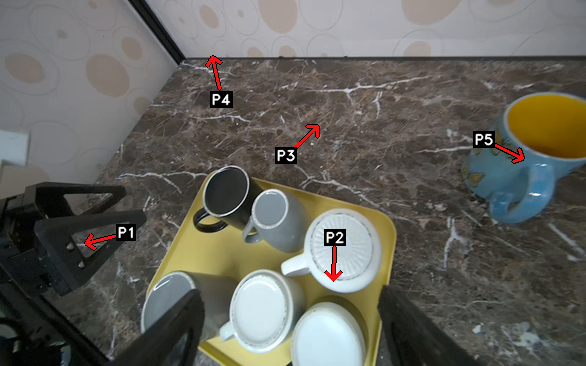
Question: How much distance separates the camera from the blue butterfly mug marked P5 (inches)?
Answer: 8.7 inches

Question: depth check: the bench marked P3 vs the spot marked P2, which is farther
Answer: the bench marked P3

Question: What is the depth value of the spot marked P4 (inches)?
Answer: 27.9 inches

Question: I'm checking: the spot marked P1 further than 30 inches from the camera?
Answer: no

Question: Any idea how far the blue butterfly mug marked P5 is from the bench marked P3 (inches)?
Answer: 12.2 inches

